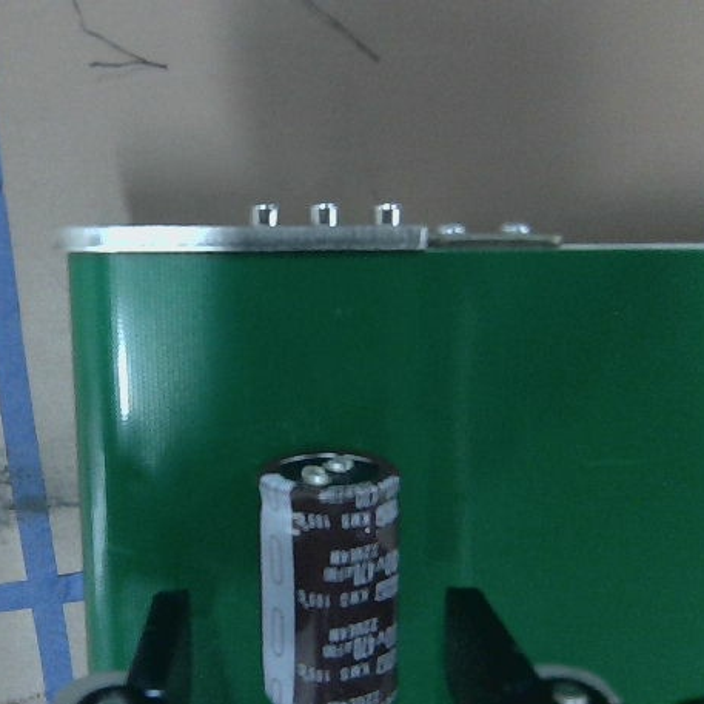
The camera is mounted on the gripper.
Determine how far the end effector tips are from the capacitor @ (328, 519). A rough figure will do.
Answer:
roughly 4 centimetres
